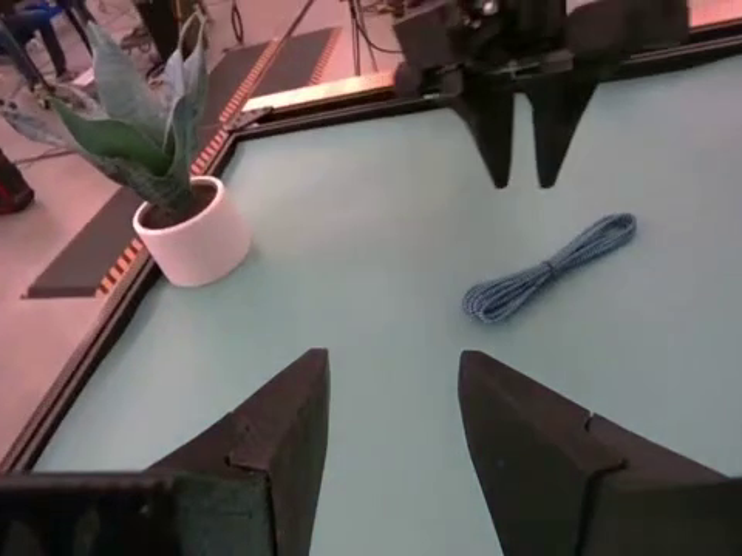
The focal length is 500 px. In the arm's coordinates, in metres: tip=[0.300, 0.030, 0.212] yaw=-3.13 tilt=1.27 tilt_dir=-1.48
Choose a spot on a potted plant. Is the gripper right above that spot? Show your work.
Potted plant: at (132, 130)
Going straight down, the gripper lands: below the image
Error right in the image ≈ -0.204 m
Error up in the image ≈ 0.328 m
Image right, in the arm's axes = (cos(yaw), sin(yaw)) = (cos(-3.13), sin(-3.13)) = (-1.000, -0.012)
Image up, in the arm's axes = (-sin(yaw), cos(yaw)) = (0.012, -1.000)
Move = error right × image right + error up × image up = -0.204 × (-1.000, -0.012) + 0.328 × (0.012, -1.000) = (0.208, -0.326) m
Goal = tip + move = (0.300, 0.030) + (0.208, -0.326) = (0.508, -0.296) m
Distance to move = √(0.208² + (-0.326)²) = 0.387 m
Lined up (within 0.02 m)? 0.387 ≥ 0.02, so no
